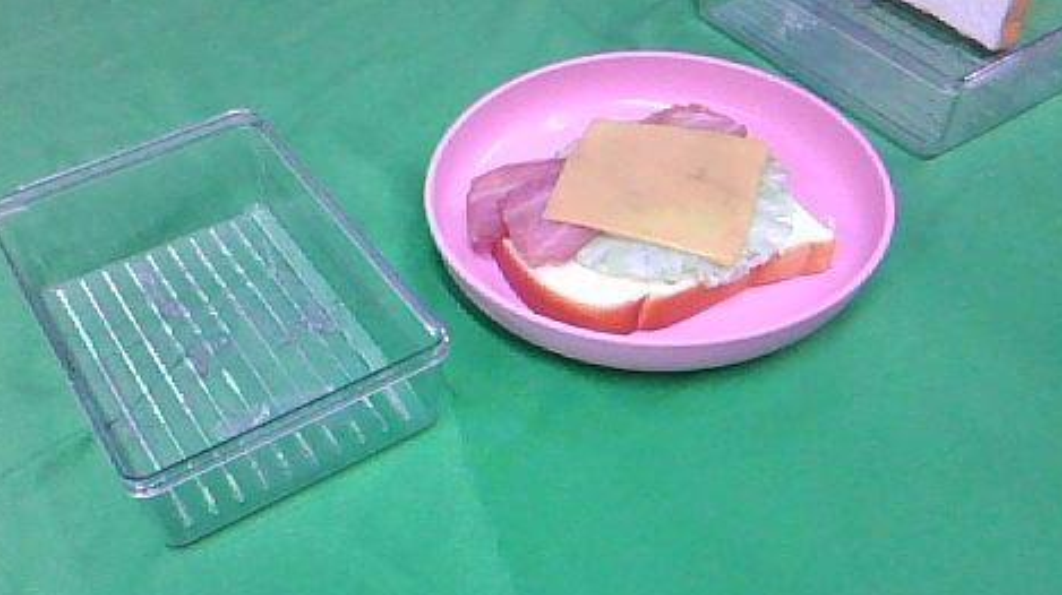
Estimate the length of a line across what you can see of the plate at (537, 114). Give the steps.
True size ≈ 20.8 cm
Edges: (426, 211), (895, 211)
Size in pixels = 895 - 426 = 469 px
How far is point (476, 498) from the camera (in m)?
0.44
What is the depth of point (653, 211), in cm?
49.7
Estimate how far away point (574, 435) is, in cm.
45.8
